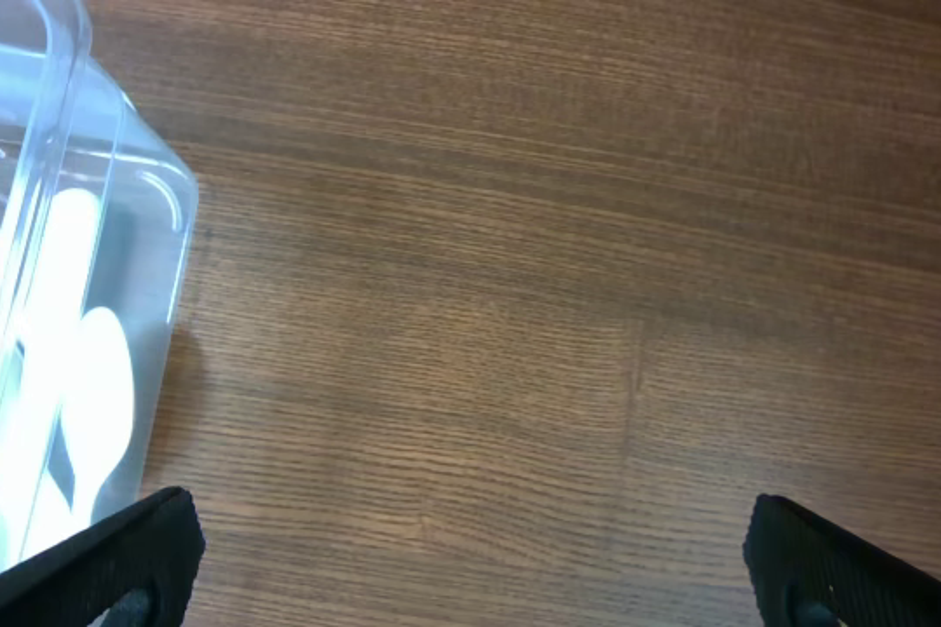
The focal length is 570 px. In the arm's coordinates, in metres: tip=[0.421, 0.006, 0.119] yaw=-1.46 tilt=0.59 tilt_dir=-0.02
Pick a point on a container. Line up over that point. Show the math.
Container: pixel (42, 150)
Where the gripper would land: (445, 452)
Error right in the picture ~ -0.098 m
Error up in the picture ~ 0.077 m
Picture right, in the arm's axes = (cos(yaw), sin(yaw)) = (cos(-1.46), sin(-1.46)) = (0.111, -0.994)
Picture up, in the arm's axes = (-sin(yaw), cos(yaw)) = (0.994, 0.111)
Move = error right * picture right + error up * picture up = -0.098 * (0.111, -0.994) + 0.077 * (0.994, 0.111) = (0.066, 0.106) m
Goal = tip + move = (0.421, 0.006) + (0.066, 0.106) = (0.487, 0.112) m
Length of the move = sqrt(0.066**2 + 0.106**2) = 0.125 m
Already lined up (within 0.02 m)? 0.125 >= 0.02, so no
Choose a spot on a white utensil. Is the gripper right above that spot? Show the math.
White utensil: pixel (100, 384)
Where the gripper would land: (445, 452)
Error right in the picture ~ -0.123 m
Error up in the picture ~ 0.026 m
Picture right, in the arm's axes = (cos(yaw), sin(yaw)) = (cos(-1.46), sin(-1.46)) = (0.111, -0.994)
Picture up, in the arm's axes = (-sin(yaw), cos(yaw)) = (0.994, 0.111)
Move = error right * picture right + error up * picture up = -0.123 * (0.111, -0.994) + 0.026 * (0.994, 0.111) = (0.012, 0.125) m
Goal = tip + move = (0.421, 0.006) + (0.012, 0.125) = (0.433, 0.131) m
Length of the move = sqrt(0.012**2 + 0.125**2) = 0.126 m
Lined up (within 0.02 m)? 0.126 >= 0.02, so no
